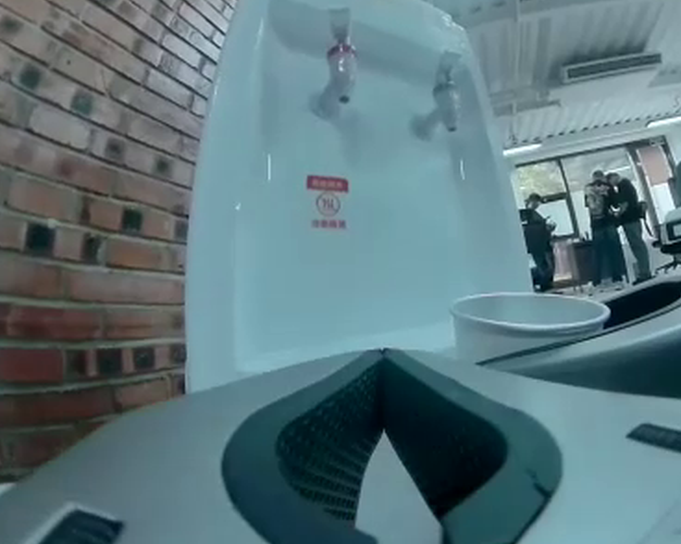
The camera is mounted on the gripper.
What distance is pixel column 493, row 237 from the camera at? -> 25 cm.
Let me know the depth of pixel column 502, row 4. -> 150 cm.
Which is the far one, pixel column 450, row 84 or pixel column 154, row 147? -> Pixel column 154, row 147.
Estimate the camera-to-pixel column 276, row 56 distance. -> 20 cm.
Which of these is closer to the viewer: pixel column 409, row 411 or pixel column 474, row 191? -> Pixel column 409, row 411.
